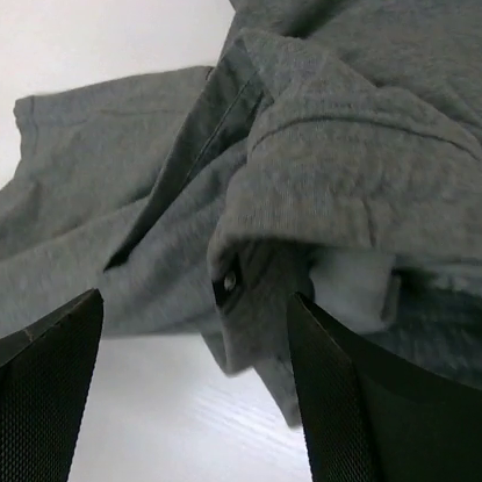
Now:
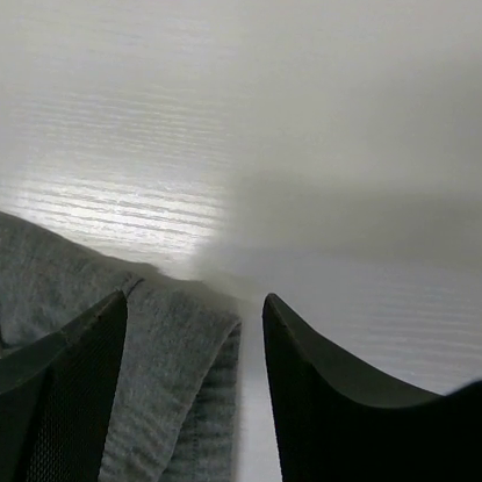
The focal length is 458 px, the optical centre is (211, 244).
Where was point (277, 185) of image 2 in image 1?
out of view
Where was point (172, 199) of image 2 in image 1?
out of view
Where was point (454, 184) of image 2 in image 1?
out of view
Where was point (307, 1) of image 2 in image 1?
out of view
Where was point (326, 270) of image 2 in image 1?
out of view
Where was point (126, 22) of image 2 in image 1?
out of view
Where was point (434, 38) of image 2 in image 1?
out of view
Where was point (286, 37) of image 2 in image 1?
out of view
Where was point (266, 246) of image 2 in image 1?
out of view
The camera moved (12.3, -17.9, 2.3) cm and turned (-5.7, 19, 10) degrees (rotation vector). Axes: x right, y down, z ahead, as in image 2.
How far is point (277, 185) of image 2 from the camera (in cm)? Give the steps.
In image 1: out of view, so can't triangulate
Depth ≈ 20.4 cm
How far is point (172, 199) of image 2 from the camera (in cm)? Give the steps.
In image 1: out of view, so can't triangulate
Depth ≈ 21.3 cm
